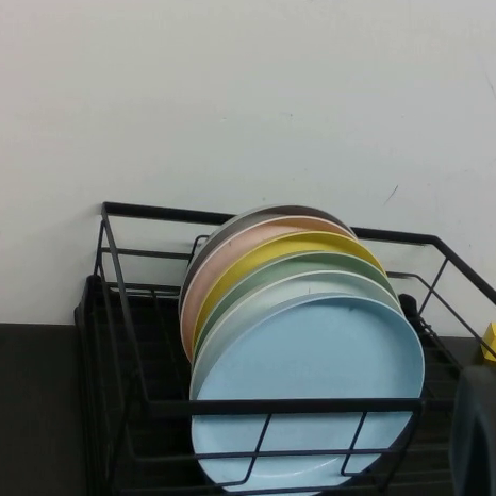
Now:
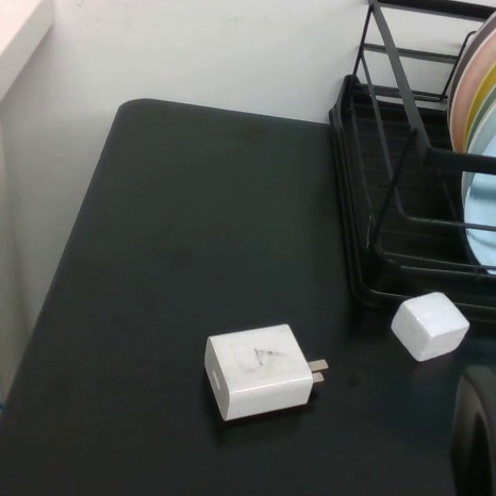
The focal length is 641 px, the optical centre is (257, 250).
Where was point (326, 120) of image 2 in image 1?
[71, 320]
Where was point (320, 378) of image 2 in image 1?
out of view
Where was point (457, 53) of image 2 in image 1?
[189, 252]
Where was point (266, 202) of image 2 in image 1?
[0, 436]
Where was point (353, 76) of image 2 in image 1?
[95, 276]
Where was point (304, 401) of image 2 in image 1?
out of view
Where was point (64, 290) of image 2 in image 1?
out of view
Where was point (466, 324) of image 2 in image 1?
out of view
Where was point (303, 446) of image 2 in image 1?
out of view
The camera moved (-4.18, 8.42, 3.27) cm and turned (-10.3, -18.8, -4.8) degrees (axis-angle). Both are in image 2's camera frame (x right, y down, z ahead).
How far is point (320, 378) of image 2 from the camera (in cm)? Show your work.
In image 1: out of view, so can't triangulate
Depth by eye ≈ 40.0 cm
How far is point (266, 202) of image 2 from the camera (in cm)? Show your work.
In image 1: (0, 436)
Lens distortion: small
Corrected for the turn = (0, 436) rotated by (10.3, 18.8, 4.8) degrees = (219, 295)
Disparity in y = 295 − 202 = 93 px
Pixels from centre = 295 − 250 = 45 px
Depth = (focal length × move down − pixels from centre × move ahead) ÷ disparity = (641 × 8.42 − 45 × 3.27) ÷ 93 = (5397.22 − 147.15) ÷ 93 = 5250.07 ÷ 93 = 56.5 cm
